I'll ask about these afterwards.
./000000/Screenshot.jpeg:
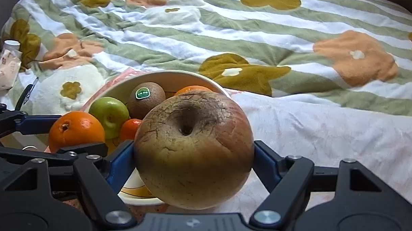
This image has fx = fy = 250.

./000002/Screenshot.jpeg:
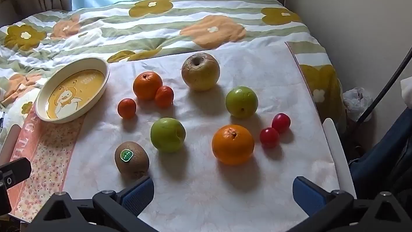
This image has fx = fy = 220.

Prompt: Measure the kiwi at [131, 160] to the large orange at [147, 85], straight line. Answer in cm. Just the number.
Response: 15.4

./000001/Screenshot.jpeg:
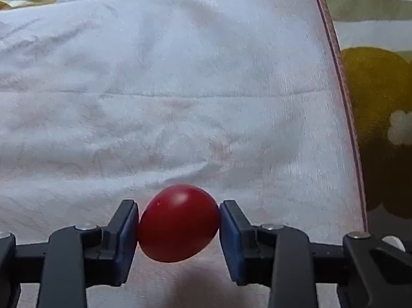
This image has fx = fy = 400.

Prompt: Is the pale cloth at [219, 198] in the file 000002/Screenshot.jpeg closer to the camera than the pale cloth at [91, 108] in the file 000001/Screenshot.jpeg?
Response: No.

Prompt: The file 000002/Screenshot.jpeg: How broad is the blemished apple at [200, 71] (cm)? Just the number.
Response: 7.1

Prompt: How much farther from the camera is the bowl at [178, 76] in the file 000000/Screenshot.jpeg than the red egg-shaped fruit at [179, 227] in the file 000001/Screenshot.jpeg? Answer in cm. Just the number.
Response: 21.7

